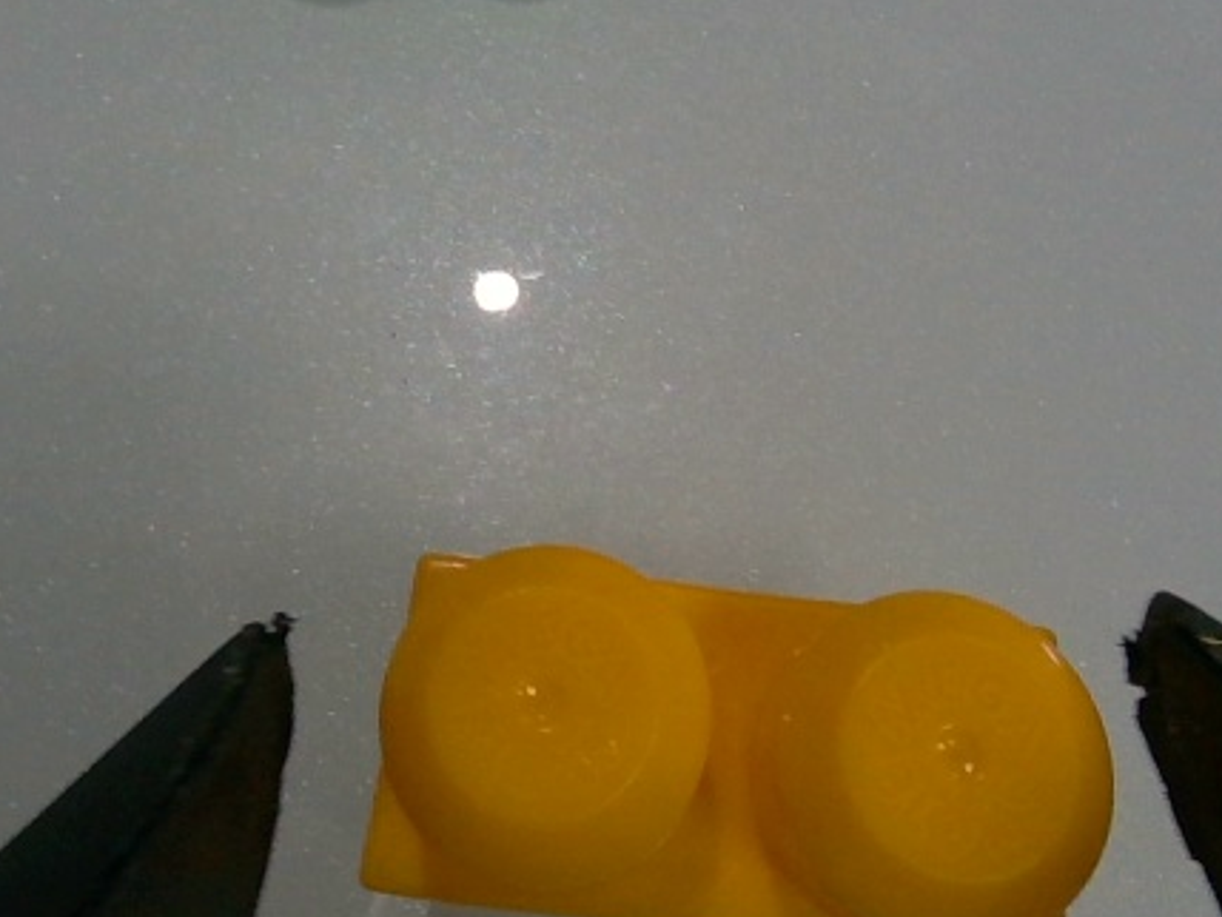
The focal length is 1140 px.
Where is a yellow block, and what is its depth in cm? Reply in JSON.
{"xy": [736, 764], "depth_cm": 9.7}
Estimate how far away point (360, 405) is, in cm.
17.0
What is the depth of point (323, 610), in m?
0.157
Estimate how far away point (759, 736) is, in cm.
9.5
